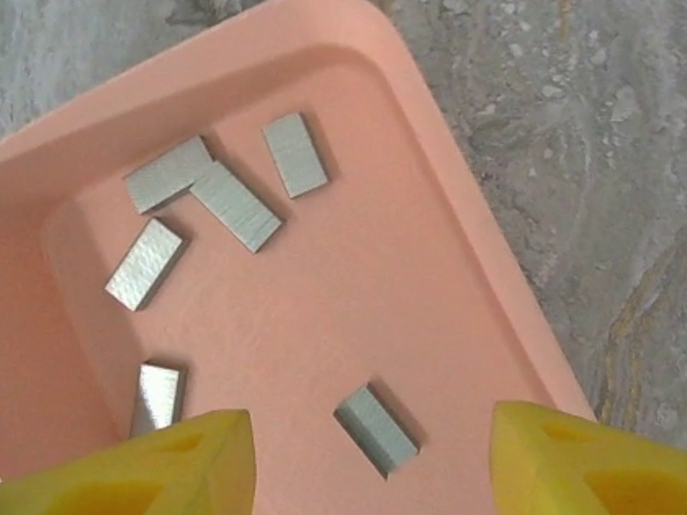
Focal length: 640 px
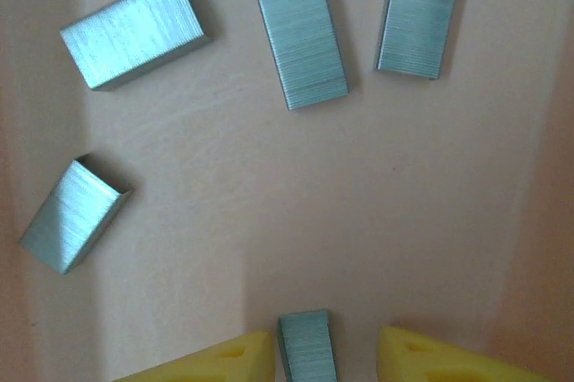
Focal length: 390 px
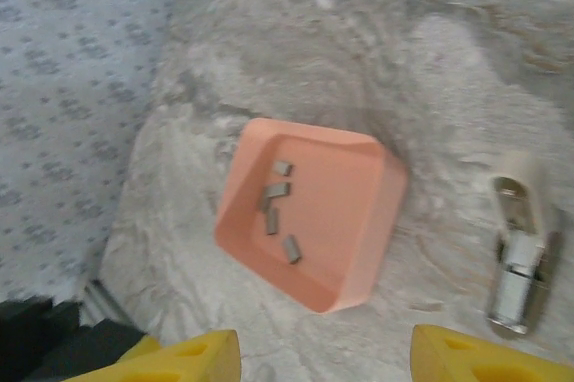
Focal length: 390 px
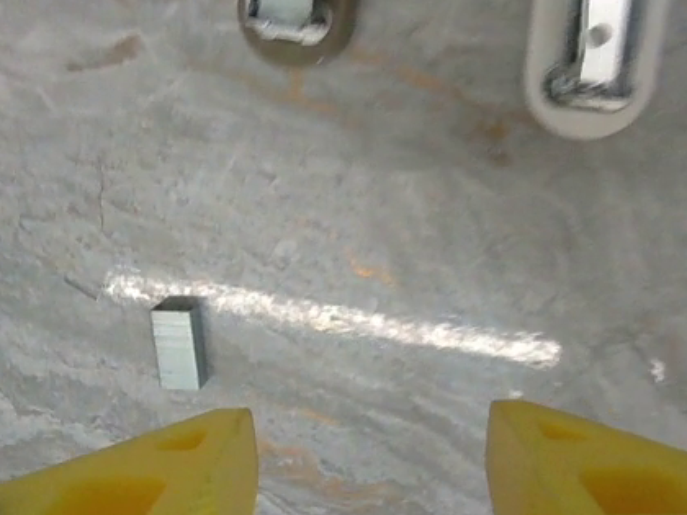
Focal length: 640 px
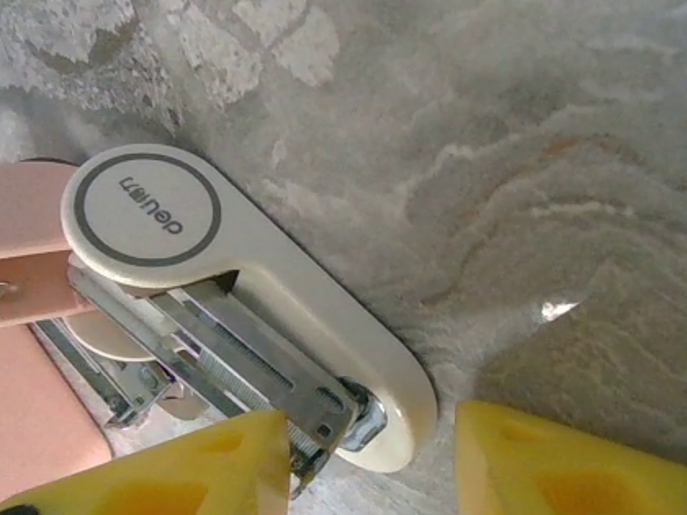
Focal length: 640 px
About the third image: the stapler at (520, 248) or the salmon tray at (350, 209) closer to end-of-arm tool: The stapler.
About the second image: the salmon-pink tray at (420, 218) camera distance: 9 cm.
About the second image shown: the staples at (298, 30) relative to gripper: Left by 1 cm, up by 7 cm, forward by 1 cm.
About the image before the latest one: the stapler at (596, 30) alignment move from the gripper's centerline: Right by 5 cm, up by 5 cm.
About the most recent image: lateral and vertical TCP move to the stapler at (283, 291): Left by 1 cm, up by 2 cm.
